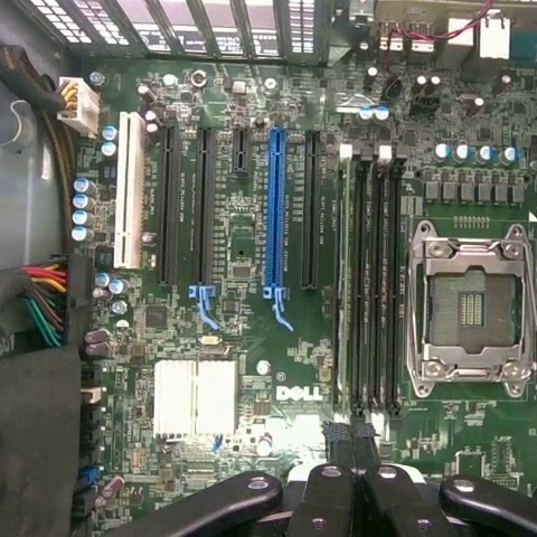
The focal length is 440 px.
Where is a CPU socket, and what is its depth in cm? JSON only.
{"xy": [471, 308], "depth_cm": 25.9}
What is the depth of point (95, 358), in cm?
24.9
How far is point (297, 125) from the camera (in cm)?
26.0
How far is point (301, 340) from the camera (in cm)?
25.6
